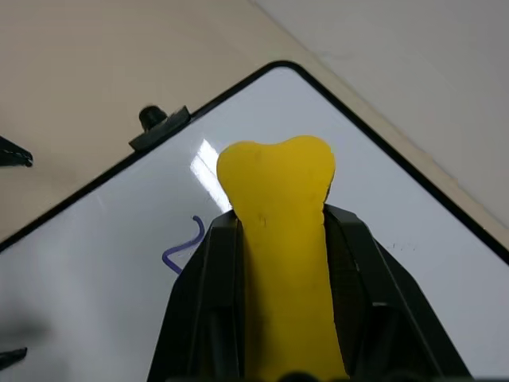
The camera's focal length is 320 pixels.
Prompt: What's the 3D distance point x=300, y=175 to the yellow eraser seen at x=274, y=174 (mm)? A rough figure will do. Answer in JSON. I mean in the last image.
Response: {"result_mm": 8}

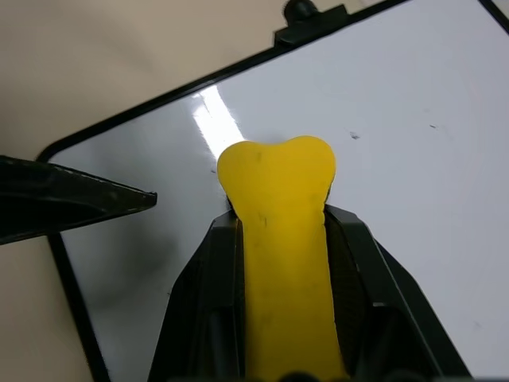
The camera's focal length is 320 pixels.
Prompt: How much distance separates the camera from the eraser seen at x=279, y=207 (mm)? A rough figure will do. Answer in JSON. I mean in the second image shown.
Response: {"result_mm": 92}

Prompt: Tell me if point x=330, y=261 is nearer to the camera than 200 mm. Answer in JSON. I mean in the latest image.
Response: {"result": true}

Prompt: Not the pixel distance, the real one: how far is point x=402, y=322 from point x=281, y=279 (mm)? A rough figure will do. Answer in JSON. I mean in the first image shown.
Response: {"result_mm": 33}

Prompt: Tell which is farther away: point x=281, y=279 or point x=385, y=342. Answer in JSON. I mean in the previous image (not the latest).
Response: {"result": "point x=281, y=279"}

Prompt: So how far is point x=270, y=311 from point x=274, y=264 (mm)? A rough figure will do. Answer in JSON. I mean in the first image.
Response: {"result_mm": 13}

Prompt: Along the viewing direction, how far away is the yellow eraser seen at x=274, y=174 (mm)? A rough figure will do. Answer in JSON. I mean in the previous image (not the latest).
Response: {"result_mm": 93}

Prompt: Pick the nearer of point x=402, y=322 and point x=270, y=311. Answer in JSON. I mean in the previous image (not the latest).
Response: {"result": "point x=402, y=322"}

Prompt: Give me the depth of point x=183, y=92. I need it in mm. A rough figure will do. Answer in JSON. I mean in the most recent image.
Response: {"result_mm": 119}

